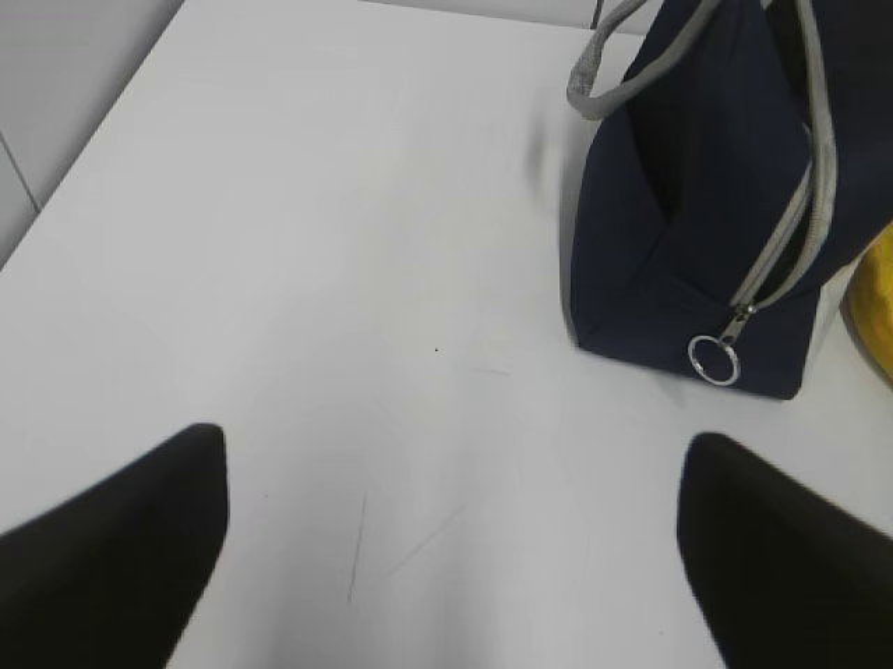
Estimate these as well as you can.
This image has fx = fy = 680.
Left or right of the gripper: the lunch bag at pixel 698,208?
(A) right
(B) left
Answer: A
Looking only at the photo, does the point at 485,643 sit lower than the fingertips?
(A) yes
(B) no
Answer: A
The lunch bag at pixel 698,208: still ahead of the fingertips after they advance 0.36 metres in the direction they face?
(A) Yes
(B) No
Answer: B
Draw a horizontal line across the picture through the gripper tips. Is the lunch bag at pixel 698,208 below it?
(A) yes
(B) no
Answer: B
